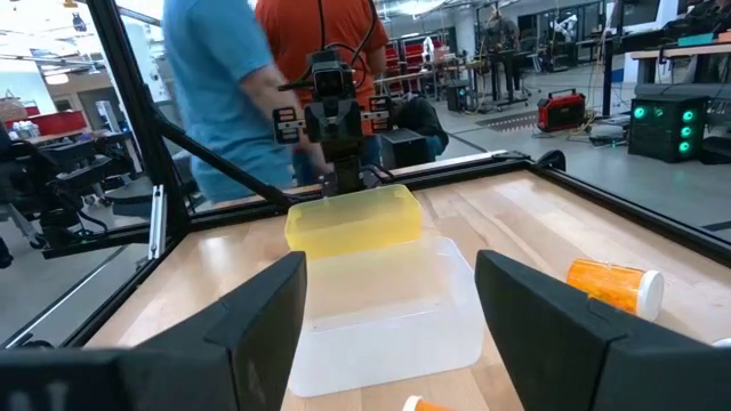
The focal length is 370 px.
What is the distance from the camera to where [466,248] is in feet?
1.649

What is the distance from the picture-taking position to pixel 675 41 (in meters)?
2.694

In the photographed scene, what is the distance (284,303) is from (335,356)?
29.2 cm

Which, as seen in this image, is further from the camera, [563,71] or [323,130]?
[563,71]

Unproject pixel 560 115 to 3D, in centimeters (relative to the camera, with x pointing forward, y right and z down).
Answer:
(380.1, 201.5, -93.9)

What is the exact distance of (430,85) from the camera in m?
4.826

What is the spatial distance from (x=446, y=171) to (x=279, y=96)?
416 mm

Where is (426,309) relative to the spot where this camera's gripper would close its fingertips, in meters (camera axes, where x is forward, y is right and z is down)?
(0.283, 0.055, 0.090)

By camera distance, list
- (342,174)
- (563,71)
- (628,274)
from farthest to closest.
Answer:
(563,71) > (342,174) > (628,274)

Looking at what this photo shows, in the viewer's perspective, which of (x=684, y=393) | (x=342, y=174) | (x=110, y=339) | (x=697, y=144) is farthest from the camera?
(x=697, y=144)

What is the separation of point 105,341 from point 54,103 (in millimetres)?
4455

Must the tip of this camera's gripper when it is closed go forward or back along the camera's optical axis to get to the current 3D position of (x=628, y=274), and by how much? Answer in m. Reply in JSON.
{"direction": "forward", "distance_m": 0.222}

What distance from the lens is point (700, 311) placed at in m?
0.327

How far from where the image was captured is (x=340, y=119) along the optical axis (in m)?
0.530

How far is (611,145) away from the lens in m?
3.282

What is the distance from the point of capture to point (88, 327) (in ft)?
1.486

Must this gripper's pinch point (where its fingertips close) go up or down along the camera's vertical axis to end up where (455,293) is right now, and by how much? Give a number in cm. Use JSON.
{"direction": "down", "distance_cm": 7.8}

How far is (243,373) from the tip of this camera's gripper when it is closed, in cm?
5.8

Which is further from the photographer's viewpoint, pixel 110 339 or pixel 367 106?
pixel 367 106

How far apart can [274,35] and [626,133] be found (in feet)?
11.205

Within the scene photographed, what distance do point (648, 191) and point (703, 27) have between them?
126.7cm

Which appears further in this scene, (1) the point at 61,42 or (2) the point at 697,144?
(1) the point at 61,42

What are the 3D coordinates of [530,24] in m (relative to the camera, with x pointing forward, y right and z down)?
(4.502, 2.029, -2.230)

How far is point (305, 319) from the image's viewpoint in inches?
16.25

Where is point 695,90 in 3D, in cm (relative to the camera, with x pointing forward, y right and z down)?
(266.6, 239.5, -84.3)

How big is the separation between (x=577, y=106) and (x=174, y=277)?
4185mm

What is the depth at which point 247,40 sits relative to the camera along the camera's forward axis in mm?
819
